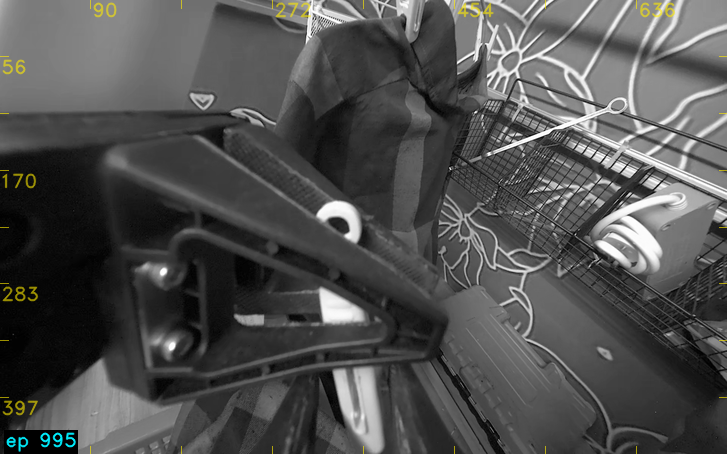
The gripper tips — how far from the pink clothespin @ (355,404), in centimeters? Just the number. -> 1.6
